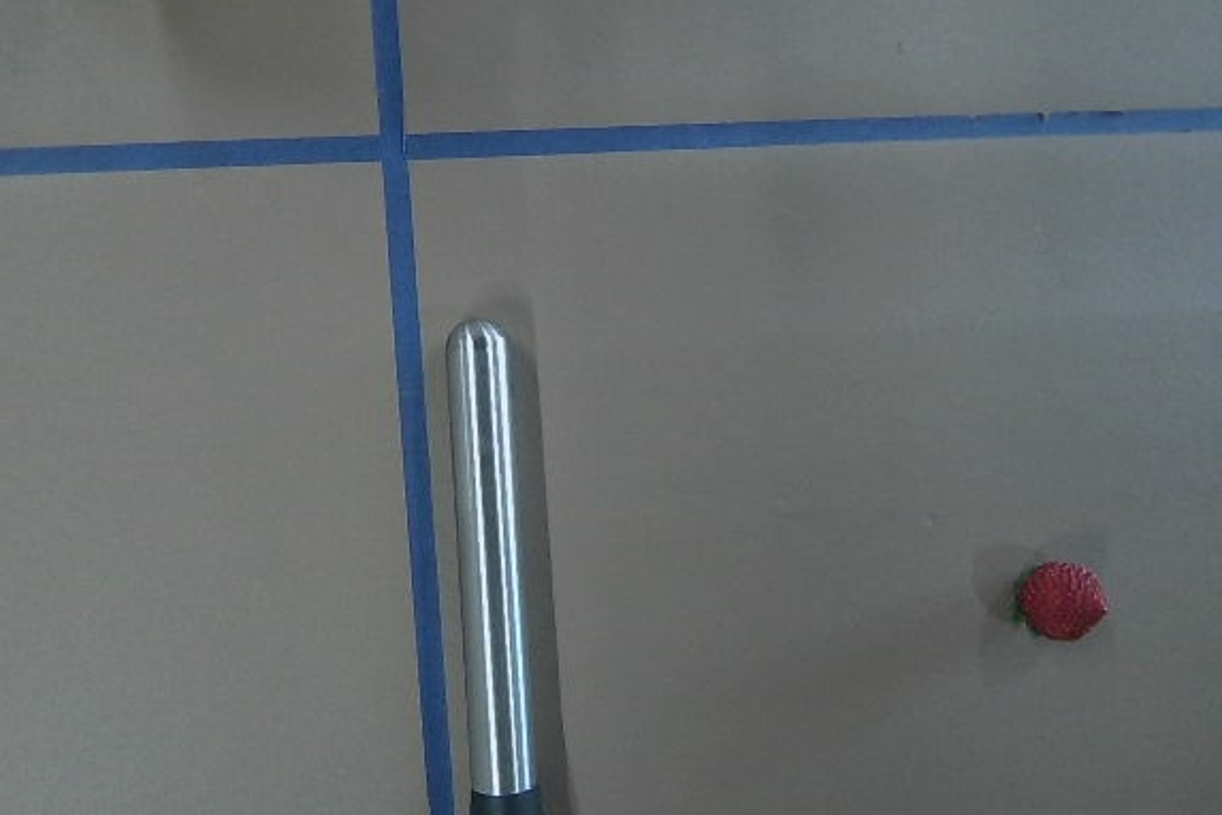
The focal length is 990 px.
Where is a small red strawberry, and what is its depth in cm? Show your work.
Pixel: (1063, 602)
Edge pixels: (1033, 628), (1090, 570)
Size in the image = √((1090 - 1033)² + (628 - 570)²) = 81 px
Physical size ≈ 3.2 cm
Depth = focal length · physical size / size in the image = 990 · 3.2 / 81 = 39.1 cm
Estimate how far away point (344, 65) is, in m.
0.374
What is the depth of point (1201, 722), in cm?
42.2
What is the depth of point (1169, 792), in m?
0.420
